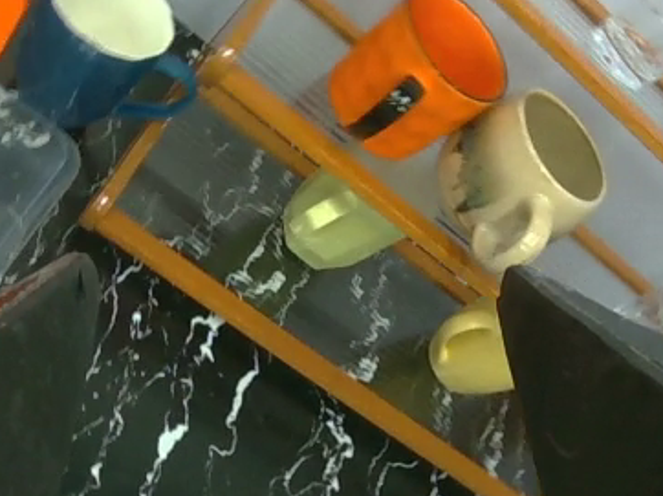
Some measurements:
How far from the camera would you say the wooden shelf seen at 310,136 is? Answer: The wooden shelf seen at 310,136 appears at a camera distance of 43.7 centimetres.
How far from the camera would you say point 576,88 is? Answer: Point 576,88 appears at a camera distance of 53.1 centimetres.
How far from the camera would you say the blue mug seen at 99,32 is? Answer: The blue mug seen at 99,32 appears at a camera distance of 44.6 centimetres.
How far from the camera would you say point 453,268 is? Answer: Point 453,268 appears at a camera distance of 47.8 centimetres.
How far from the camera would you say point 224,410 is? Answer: Point 224,410 appears at a camera distance of 50.8 centimetres.
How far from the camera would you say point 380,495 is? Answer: Point 380,495 appears at a camera distance of 56.4 centimetres.
